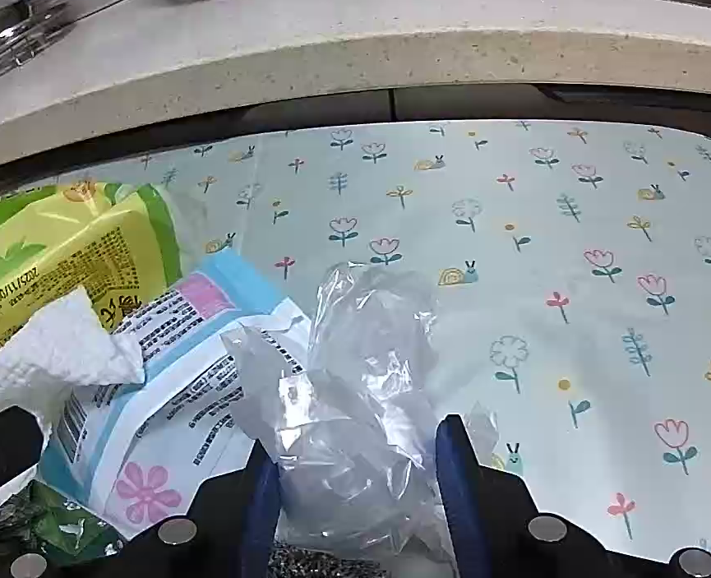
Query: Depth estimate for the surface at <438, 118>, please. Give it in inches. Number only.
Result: 14.0
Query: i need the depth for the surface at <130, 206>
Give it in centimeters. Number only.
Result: 18.2
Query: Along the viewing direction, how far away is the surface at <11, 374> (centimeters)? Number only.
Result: 14.1
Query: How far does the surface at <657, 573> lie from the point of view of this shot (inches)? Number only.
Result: 2.6
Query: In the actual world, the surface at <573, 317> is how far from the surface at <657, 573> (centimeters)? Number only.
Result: 15.8
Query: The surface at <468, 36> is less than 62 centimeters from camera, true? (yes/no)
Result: Yes.
